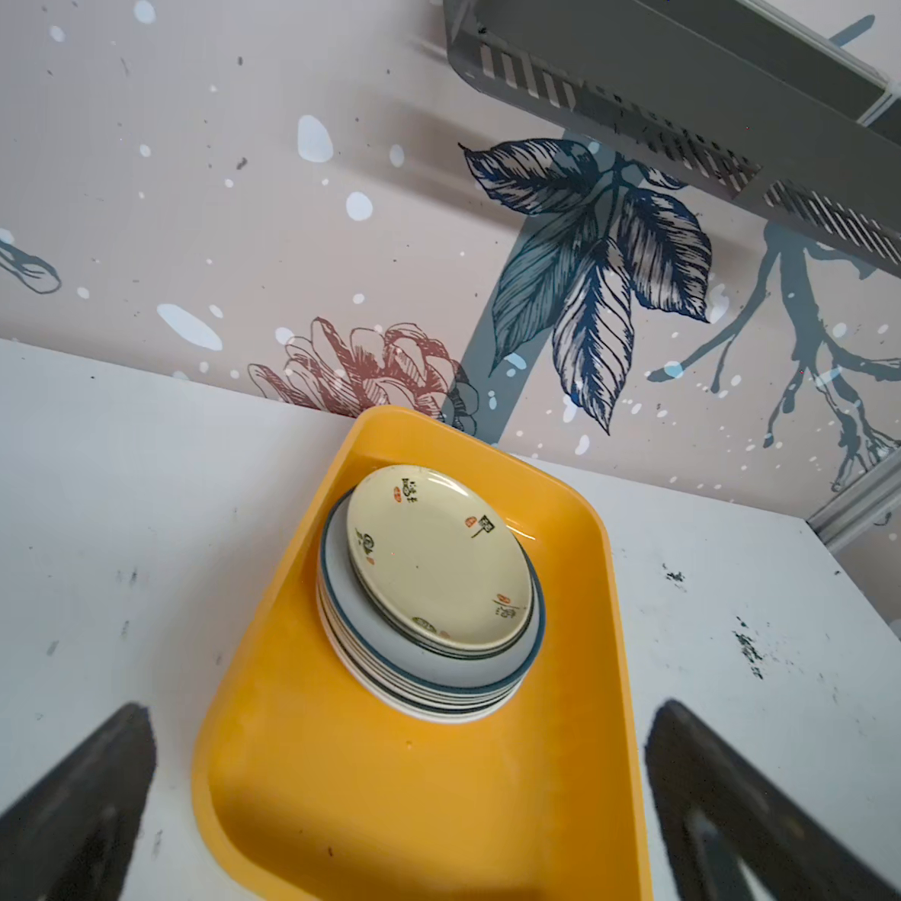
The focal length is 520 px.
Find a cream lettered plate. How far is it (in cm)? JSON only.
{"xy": [438, 559], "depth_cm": 39.2}
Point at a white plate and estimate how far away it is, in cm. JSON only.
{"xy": [459, 677], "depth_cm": 32.9}
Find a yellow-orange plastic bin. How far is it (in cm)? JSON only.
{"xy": [347, 800], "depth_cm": 31.0}
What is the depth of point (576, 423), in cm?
63.9
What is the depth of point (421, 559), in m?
0.383
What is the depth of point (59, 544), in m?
0.361
